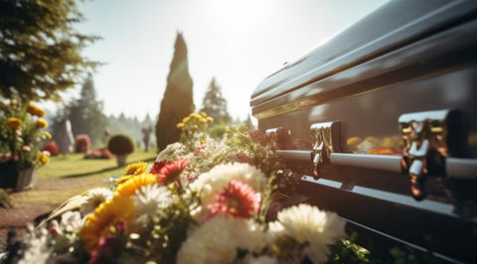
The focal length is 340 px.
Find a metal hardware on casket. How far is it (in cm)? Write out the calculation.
Location: (424, 146)
Endpoints: (417, 199), (430, 111)
Apparent size = √((430 − 417)² + (199 − 111)²) = 89 px
True size ≈ 12.8 cm
Distance = focal length × true size ÷ apparent size = 340 × 12.8 ÷ 89 = 48.9 cm
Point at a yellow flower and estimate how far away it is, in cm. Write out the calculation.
Location: (105, 220)
Endpoints: (82, 242), (129, 198)
Apparent size = √((129 − 82)² + (242 − 198)²) = 64 px
True size ≈ 10.0 cm
Distance = focal length × true size ÷ apparent size = 340 × 10.0 ÷ 64 = 53.1 cm
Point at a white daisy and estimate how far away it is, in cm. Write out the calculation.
Location: (225, 178)
Endpoints: (191, 188), (262, 173)
Apparent size = √((262 − 191)² + (188 − 173)²) = 73 px
True size ≈ 12.1 cm
Distance = focal length × true size ÷ apparent size = 340 × 12.1 ÷ 73 = 56.4 cm
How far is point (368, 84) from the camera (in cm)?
62.4
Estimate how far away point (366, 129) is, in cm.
63.0
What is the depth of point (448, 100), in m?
0.48
